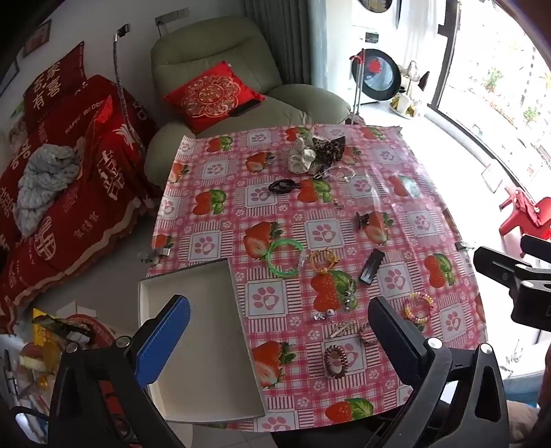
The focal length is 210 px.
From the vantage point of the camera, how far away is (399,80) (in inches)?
44.38

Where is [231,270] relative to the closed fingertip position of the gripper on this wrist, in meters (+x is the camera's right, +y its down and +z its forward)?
(-0.083, 0.029, 0.246)

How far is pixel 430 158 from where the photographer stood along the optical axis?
1392 millimetres

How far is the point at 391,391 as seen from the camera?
10.40 inches

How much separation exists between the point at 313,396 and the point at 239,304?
0.704ft

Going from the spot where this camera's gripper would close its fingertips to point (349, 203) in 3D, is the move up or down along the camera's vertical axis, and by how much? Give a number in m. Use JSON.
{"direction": "up", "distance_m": 0.110}

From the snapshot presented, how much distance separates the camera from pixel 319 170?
527mm

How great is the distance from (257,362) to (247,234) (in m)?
0.258

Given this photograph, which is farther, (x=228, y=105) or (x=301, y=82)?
(x=301, y=82)

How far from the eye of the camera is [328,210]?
467mm

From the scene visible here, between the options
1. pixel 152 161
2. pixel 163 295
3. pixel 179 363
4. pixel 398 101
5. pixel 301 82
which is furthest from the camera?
pixel 398 101

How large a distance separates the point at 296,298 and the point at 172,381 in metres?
0.295

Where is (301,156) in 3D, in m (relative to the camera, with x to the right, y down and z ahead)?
(0.060, -0.198, 0.508)

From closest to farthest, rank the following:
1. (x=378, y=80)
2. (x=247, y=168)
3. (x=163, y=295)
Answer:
(x=163, y=295)
(x=247, y=168)
(x=378, y=80)

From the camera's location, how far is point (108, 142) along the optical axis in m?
0.687

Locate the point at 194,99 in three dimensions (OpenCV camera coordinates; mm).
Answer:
(-431, -703, 873)

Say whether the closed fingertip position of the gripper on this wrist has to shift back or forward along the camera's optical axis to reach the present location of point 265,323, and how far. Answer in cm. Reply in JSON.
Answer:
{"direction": "forward", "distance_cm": 22.5}

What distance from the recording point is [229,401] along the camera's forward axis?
0.278 m

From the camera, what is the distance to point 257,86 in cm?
106.4

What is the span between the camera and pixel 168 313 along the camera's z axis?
8.6 centimetres

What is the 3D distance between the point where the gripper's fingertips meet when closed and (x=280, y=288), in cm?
26.3

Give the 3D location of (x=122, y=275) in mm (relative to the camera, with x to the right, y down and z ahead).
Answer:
(-913, 233, 995)

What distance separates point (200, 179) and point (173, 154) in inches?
12.74

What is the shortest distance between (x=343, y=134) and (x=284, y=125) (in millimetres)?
299

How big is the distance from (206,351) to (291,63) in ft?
4.843

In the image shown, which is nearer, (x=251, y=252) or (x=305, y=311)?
(x=305, y=311)

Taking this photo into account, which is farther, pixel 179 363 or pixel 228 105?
pixel 228 105
